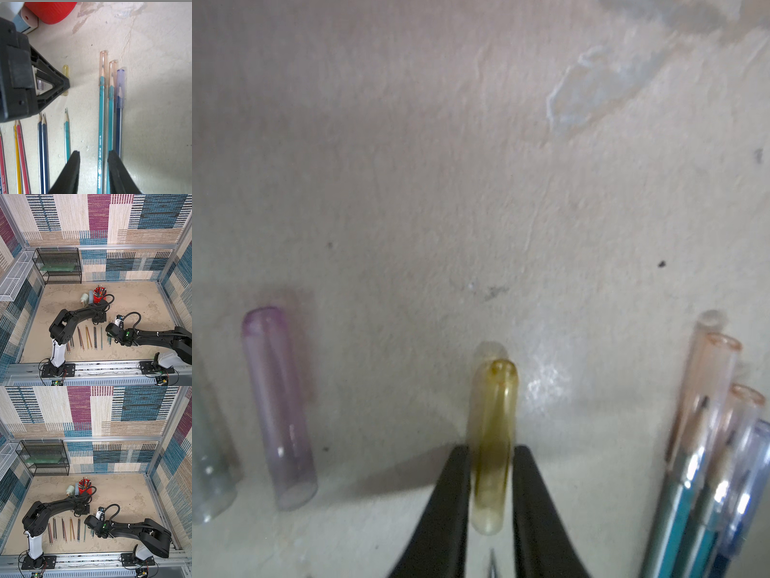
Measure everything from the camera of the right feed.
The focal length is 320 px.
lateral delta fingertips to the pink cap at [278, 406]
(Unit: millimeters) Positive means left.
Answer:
53
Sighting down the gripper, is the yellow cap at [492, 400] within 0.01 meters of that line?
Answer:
no
